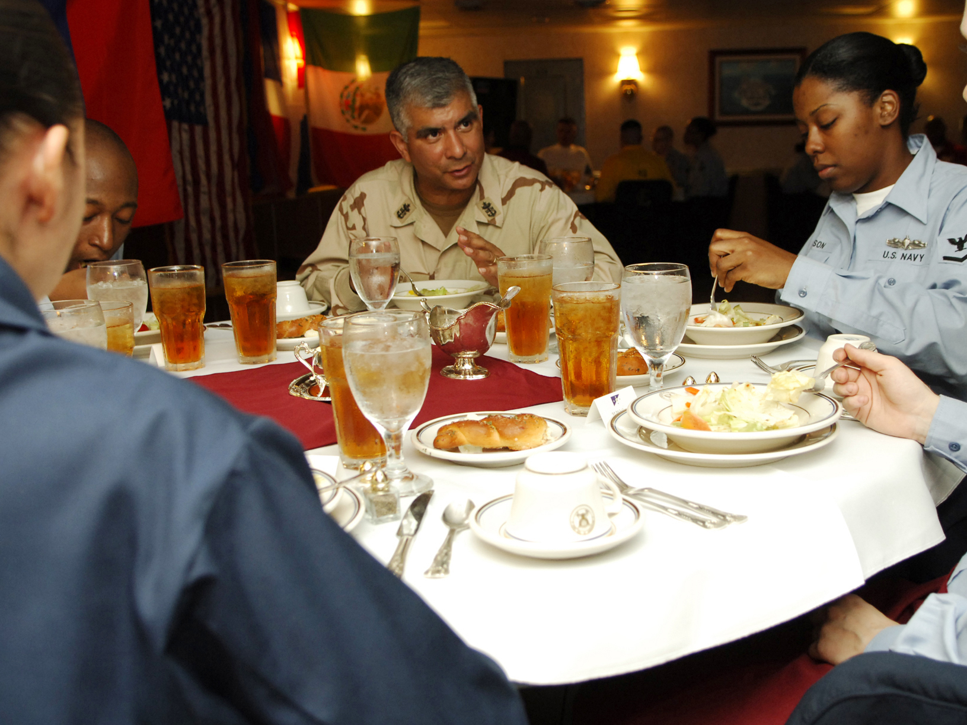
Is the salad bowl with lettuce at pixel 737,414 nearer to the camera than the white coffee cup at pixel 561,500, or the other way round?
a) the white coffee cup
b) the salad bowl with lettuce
a)
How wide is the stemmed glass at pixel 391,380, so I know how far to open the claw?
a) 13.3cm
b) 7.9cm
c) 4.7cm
b)
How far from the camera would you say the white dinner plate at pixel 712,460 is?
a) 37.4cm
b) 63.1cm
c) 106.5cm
c)
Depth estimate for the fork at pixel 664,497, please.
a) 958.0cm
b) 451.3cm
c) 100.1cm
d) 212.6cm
c)
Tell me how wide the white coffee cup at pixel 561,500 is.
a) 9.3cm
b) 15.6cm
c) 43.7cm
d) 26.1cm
a)
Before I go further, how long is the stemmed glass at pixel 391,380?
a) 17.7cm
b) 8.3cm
a)
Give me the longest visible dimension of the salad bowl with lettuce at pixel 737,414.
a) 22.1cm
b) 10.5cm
a)
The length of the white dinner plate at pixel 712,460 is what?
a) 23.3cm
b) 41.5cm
a)
